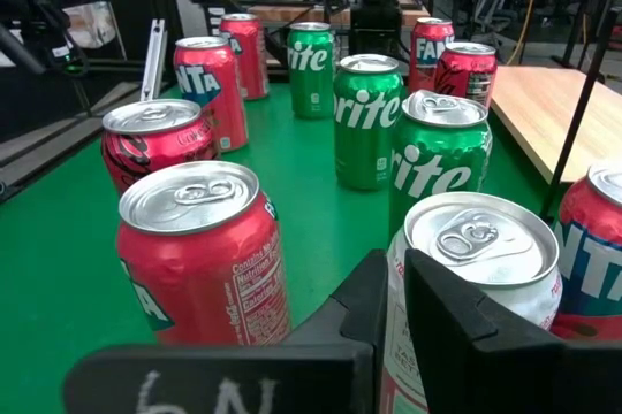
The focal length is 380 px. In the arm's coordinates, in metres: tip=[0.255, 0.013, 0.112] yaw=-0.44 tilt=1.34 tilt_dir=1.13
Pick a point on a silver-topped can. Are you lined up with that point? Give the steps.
Silver-topped can: pixel (441, 137)
Where the gripper would land, going straight down: (395, 348)
Error right in the image: about 0.035 m
Error up in the image: about 0.137 m
Image right, in the arm's axes = (cos(yaw), sin(yaw)) = (cos(-0.44), sin(-0.44)) = (0.905, -0.426)
Image up, in the arm's axes = (-sin(yaw), cos(yaw)) = (0.426, 0.905)
Move = error right * image right + error up * image up = 0.035 * (0.905, -0.426) + 0.137 * (0.426, 0.905) = (0.090, 0.109) m
Goal = tip + move = (0.255, 0.013) + (0.090, 0.109) = (0.345, 0.122) m
Length of the move = sqrt(0.090^2 + 0.109^2) = 0.141 m
Lined up (within 0.02 m)? 0.141 >= 0.02, so no
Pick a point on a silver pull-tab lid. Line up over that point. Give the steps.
Silver pull-tab lid: pixel (435, 109)
Where the gripper would land, going straight down: (395, 348)
Error right in the image: about 0.034 m
Error up in the image: about 0.160 m
Image right, in the arm's axes = (cos(yaw), sin(yaw)) = (cos(-0.44), sin(-0.44)) = (0.905, -0.426)
Image up, in the arm's axes = (-sin(yaw), cos(yaw)) = (0.426, 0.905)
Move = error right * image right + error up * image up = 0.034 * (0.905, -0.426) + 0.160 * (0.426, 0.905) = (0.099, 0.130) m
Goal = tip + move = (0.255, 0.013) + (0.099, 0.130) = (0.354, 0.143) m
Length of the move = sqrt(0.099^2 + 0.130^2) = 0.163 m
Already lined up (within 0.02 m)? 0.163 >= 0.02, so no
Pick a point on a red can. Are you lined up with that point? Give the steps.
Red can: pixel (198, 234)
Where the gripper would land, going straight down: (395, 348)
Error right in the image: about -0.079 m
Error up in the image: about 0.038 m
Image right, in the arm's axes = (cos(yaw), sin(yaw)) = (cos(-0.44), sin(-0.44)) = (0.905, -0.426)
Image up, in the arm's axes = (-sin(yaw), cos(yaw)) = (0.426, 0.905)
Move = error right * image right + error up * image up = -0.079 * (0.905, -0.426) + 0.038 * (0.426, 0.905) = (-0.055, 0.068) m
Goal = tip + move = (0.255, 0.013) + (-0.055, 0.068) = (0.200, 0.081) m
Length of the move = sqrt((-0.055)^2 + 0.068^2) = 0.087 m
Lined up (within 0.02 m)? 0.087 >= 0.02, so no
